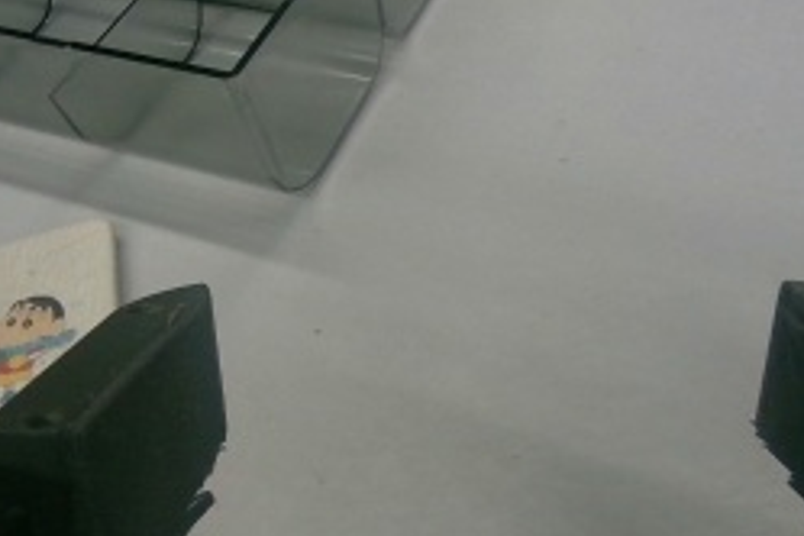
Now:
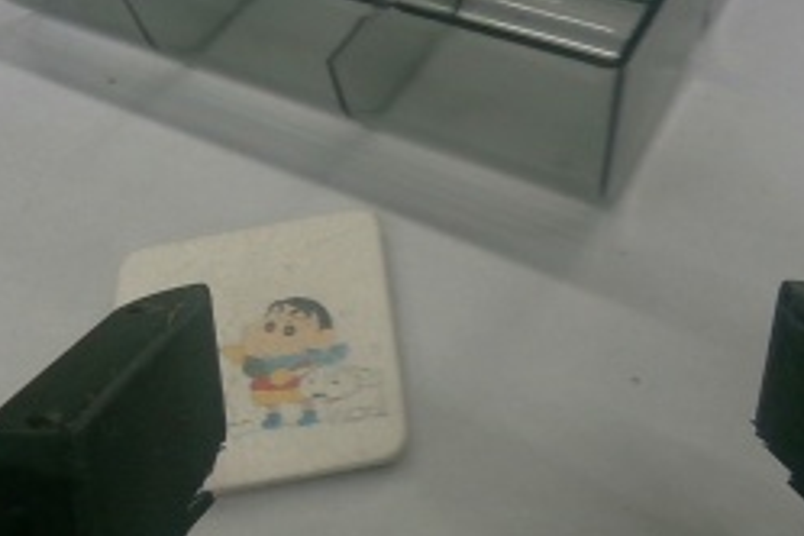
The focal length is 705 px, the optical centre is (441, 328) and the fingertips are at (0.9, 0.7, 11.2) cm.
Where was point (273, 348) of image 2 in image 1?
[13, 339]
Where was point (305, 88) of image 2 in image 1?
[50, 122]
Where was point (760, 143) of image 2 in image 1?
[438, 129]
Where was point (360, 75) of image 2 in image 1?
[88, 106]
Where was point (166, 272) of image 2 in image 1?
out of view
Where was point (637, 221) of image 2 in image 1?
[332, 203]
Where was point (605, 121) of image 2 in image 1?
[243, 121]
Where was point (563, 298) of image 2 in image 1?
[265, 273]
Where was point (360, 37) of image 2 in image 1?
[75, 72]
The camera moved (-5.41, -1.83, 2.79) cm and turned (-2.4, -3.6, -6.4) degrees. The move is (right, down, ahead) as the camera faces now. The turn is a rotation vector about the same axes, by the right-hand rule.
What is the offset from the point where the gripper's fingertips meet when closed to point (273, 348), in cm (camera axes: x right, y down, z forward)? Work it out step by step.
In image 1: (13, 339)
Lens distortion: small
With the camera's turn undone = (13, 339) rotated by (2.4, 3.6, 6.4) degrees = (74, 266)
Parallax in x = 74 - 273 = -199 px
Pixels from centre = 74 - 441 = -367 px
Depth = (focal length × move right - pixels from centre × move ahead) / parallax = (705 × (-5.41) - (-367) × 2.79) / (-199) = (-3814.05 - (-1023.93)) / (-199) = -2790.12 / (-199) = 14.0 cm
Right of the camera = (x - centre x) × depth / focal length = (273 - 441) × 14.0 / 705 = -3.3 cm
Down from the camera = (y - centre y) × depth / focal length = (348 - 328) × 14.0 / 705 = 0.4 cm
Offset = (right, down, depth) - fingertips = (-3.3, 0.4, 14.0) - (0.9, 0.7, 11.2) = (-4.2, -0.3, 2.8) cm
Between the fingers? no
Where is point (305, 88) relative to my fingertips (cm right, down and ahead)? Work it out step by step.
In image 1: (50, 122)
Lens distortion: small
With the camera's turn undone = (50, 122) rotated by (2.4, 3.6, 6.4) degrees = (127, 57)
Parallax in x = 127 - 305 = -178 px
Pixels from centre = 127 - 441 = -314 px
Depth = (focal length × move right - pixels from centre × move ahead) / parallax = (705 × (-5.41) - (-314) × 2.79) / (-178) = (-3814.05 - (-876.06)) / (-178) = -2937.99 / (-178) = 16.5 cm
Right of the camera = (x - centre x) × depth / focal length = (305 - 441) × 16.5 / 705 = -3.2 cm
Down from the camera = (y - centre y) × depth / focal length = (88 - 328) × 16.5 / 705 = -5.6 cm
Offset = (right, down, depth) - fingertips = (-3.2, -5.6, 16.5) - (0.9, 0.7, 11.2) = (-4.1, -6.3, 5.3) cm
Between the fingers? no
